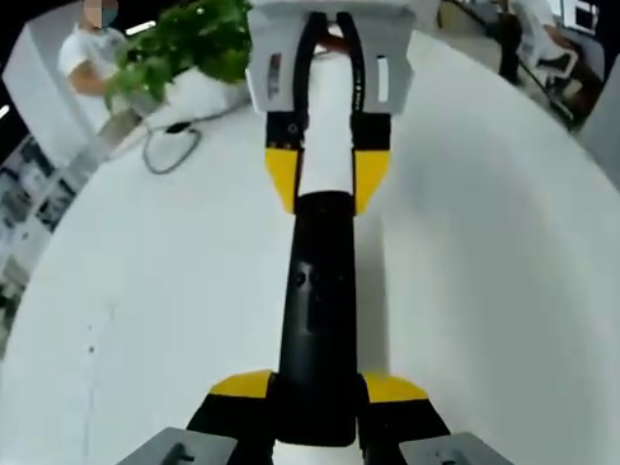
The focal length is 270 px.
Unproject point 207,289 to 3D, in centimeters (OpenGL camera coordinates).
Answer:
(-8.9, -4.8, -21.8)

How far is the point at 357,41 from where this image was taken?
11.6 cm

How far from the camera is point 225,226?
265mm

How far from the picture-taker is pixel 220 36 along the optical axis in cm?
37.1

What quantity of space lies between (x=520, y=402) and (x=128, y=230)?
469 mm

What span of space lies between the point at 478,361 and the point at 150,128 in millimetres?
996

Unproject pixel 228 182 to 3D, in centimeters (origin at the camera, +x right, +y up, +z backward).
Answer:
(-10.2, 6.3, -32.3)

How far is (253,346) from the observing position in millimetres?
172

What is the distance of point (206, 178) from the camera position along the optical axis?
0.351 metres

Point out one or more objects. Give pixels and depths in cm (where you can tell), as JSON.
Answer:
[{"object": "looped dark cable", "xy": [170, 148]}, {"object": "green leafy plant", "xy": [186, 45], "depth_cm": 35.7}, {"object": "white table", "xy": [510, 291], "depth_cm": 13.9}, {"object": "person", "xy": [90, 51]}, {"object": "long black remote control", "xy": [316, 291], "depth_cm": 12.1}]

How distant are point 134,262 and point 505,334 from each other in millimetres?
373

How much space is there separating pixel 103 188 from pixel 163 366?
602 mm

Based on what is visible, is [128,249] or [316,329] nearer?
[316,329]

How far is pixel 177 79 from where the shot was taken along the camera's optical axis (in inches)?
17.26

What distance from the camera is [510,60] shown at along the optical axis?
4.895 feet

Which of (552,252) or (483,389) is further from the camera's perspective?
(552,252)

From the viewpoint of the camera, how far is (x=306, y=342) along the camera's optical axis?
10.9cm
